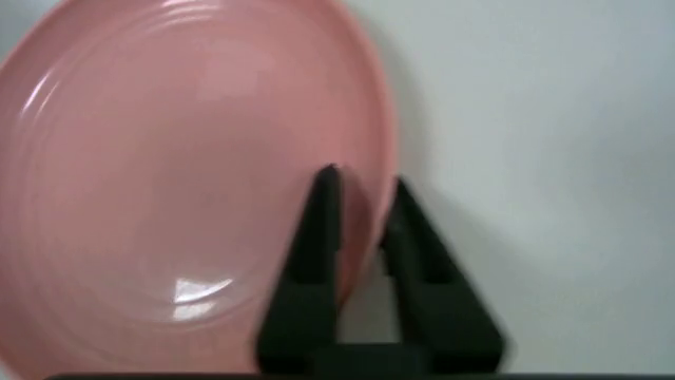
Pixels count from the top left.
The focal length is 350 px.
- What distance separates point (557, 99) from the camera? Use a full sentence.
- Seen from the camera, point (557, 99) lies at a depth of 11.9 centimeters.
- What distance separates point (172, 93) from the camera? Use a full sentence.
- Seen from the camera, point (172, 93) lies at a depth of 16.0 centimeters.
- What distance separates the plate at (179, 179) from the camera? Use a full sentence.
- Seen from the camera, the plate at (179, 179) lies at a depth of 15.1 centimeters.
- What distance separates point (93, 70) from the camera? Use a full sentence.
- Seen from the camera, point (93, 70) lies at a depth of 16.8 centimeters.
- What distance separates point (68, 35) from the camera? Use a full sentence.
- Seen from the camera, point (68, 35) lies at a depth of 16.5 centimeters.
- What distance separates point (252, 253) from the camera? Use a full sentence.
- Seen from the camera, point (252, 253) lies at a depth of 13.8 centimeters.
